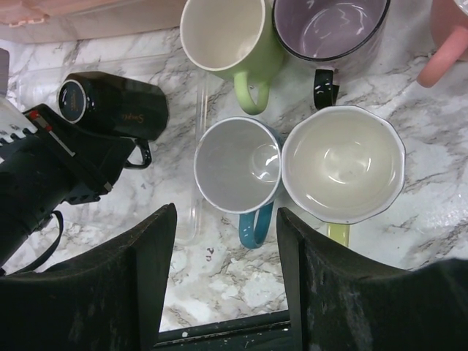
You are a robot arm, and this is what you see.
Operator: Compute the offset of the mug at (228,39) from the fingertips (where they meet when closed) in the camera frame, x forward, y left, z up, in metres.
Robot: 0.126, 0.002, 0.152
